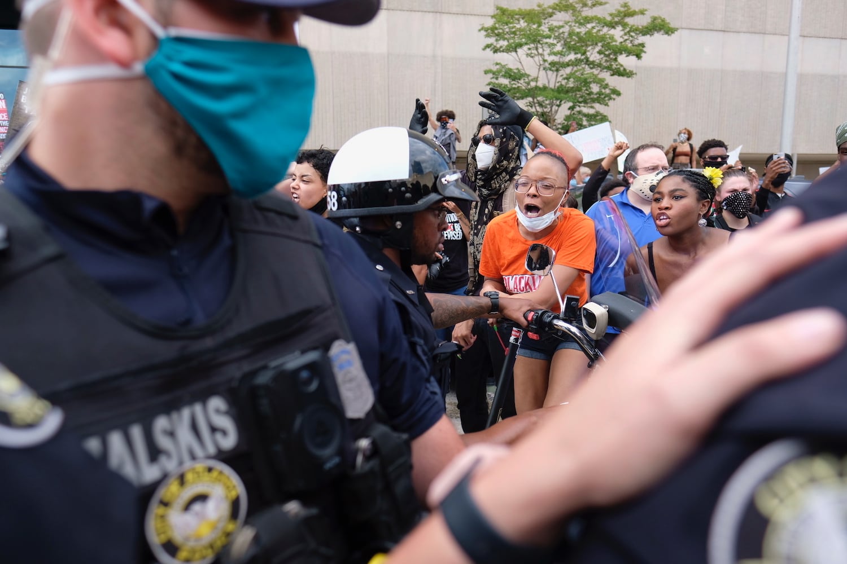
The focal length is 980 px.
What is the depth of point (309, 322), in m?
1.392
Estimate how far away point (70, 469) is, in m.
1.239
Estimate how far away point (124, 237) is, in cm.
132.6
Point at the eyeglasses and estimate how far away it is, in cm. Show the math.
Pixel: (538, 186)
Opposite edges: (515, 184), (564, 187)
Size in pixels = √((564 - 515)² + (187 - 184)²) = 49 px
Actual size ≈ 13.5 cm
Depth = focal length × actual size / size in pixels = 980 × 13.5 / 49 = 270.0 cm
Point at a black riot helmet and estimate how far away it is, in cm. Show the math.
Pixel: (391, 180)
Opposite edges: (327, 182), (461, 177)
Size in pixels = √((461 - 327)² + (182 - 177)²) = 134 px
Actual size ≈ 28.0 cm
Depth = focal length × actual size / size in pixels = 980 × 28.0 / 134 = 204.8 cm
